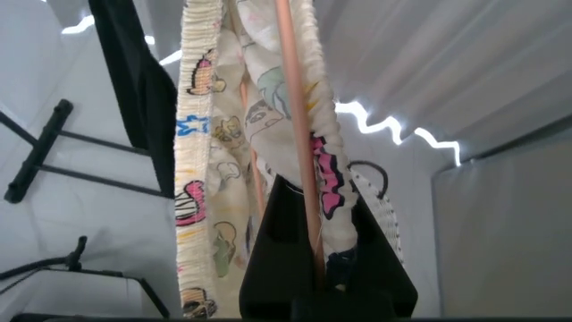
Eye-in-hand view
Query: Which would the camera see as farther away: the spot at column 560, row 83 or the spot at column 440, row 276?
Result: the spot at column 440, row 276
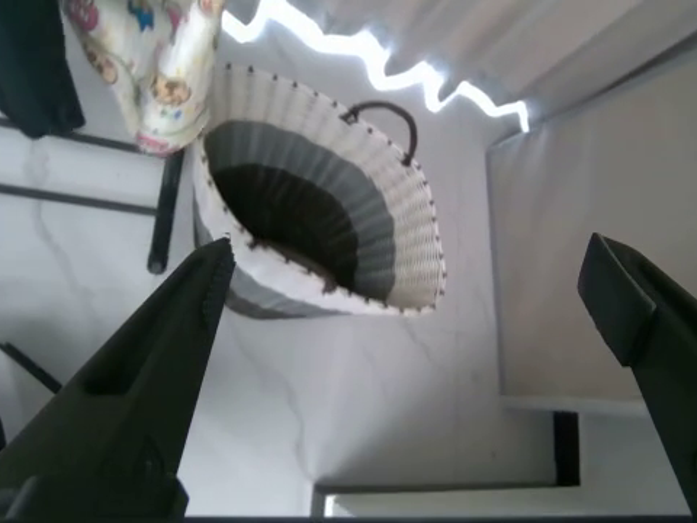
Query: Which would the camera see as farther away: the spot at column 427, row 257 or the spot at column 495, row 63?
Result: the spot at column 495, row 63
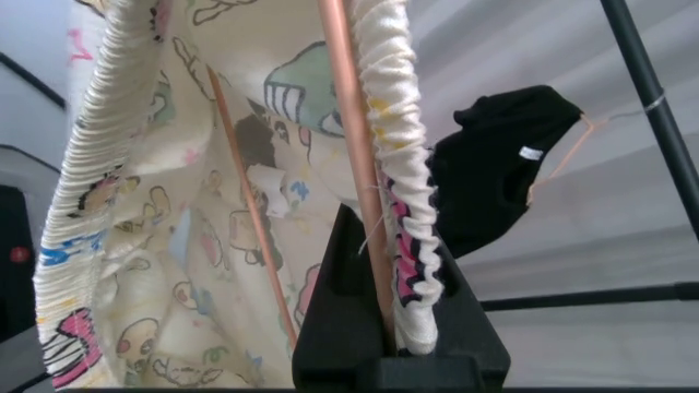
Query: Which would the camera see as farther away: the spot at column 619, row 164 or the spot at column 552, row 255?
Result: the spot at column 552, row 255
